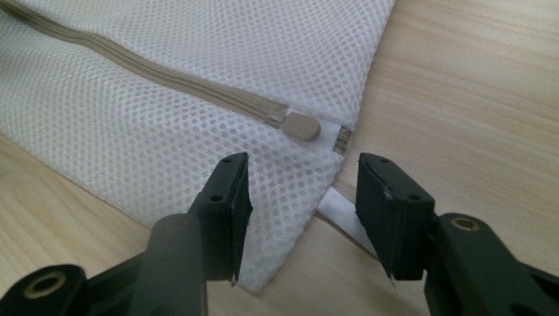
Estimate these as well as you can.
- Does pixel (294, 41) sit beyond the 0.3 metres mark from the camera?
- no
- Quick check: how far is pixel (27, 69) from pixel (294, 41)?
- ~0.156 metres
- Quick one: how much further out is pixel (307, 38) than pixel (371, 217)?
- ~0.063 metres
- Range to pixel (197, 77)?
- ~0.146 metres
